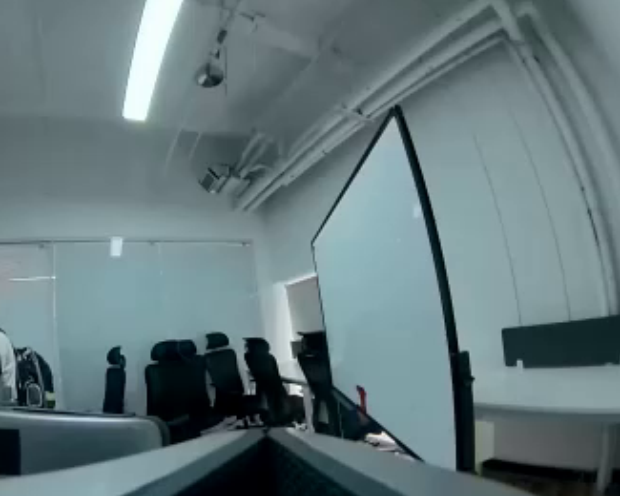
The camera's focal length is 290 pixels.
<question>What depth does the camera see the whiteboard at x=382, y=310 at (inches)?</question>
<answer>34.4 in</answer>
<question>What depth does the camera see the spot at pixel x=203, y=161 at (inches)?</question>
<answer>143.8 in</answer>
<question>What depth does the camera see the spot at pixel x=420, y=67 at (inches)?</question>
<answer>74.3 in</answer>
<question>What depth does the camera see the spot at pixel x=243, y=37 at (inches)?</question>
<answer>91.2 in</answer>
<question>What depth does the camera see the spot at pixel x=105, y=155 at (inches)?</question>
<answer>113.2 in</answer>
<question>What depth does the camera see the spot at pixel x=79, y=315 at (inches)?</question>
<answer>90.6 in</answer>
